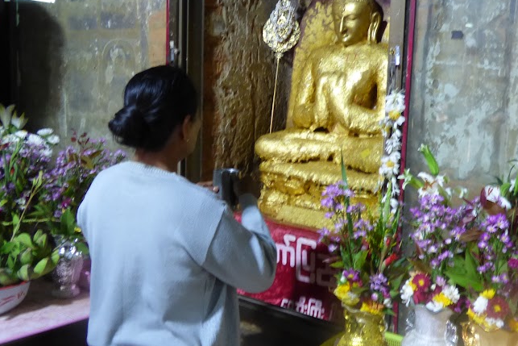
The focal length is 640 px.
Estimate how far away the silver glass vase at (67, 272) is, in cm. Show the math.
Edge pixels: (69, 241), (62, 298)
Real size ~ 21.1 cm
Size in pixels = sqrt((69 - 62)**2 + (298 - 241)**2) = 57 px
Depth = focal length * real size / size in pixels = 640 * 21.1 / 57 = 236.9 cm
